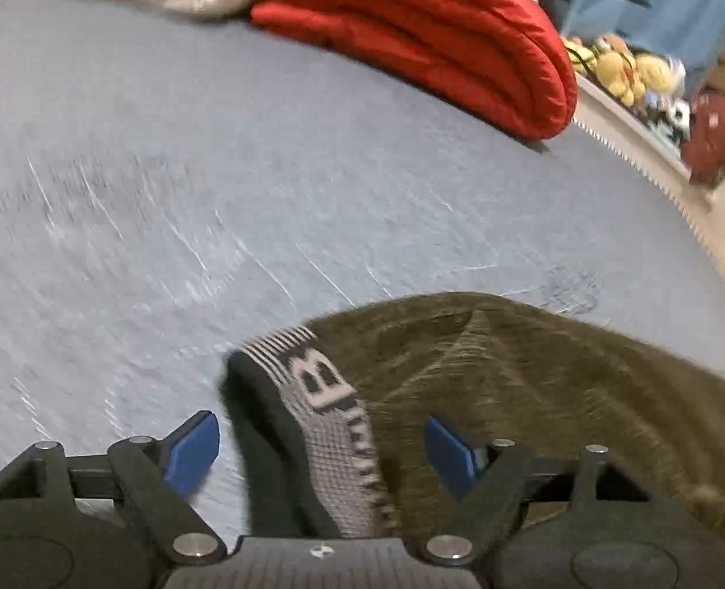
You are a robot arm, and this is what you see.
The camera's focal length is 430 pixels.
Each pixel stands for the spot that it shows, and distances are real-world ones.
The spot at pixel <670, 235> and the spot at pixel <638, 464> sit about 87cm from each other.
Of the spot at pixel <386, 403> and the spot at pixel <670, 235>, the one with the larger depth is the spot at pixel <670, 235>.
The spot at pixel <191, 380> sits 19cm from the camera.
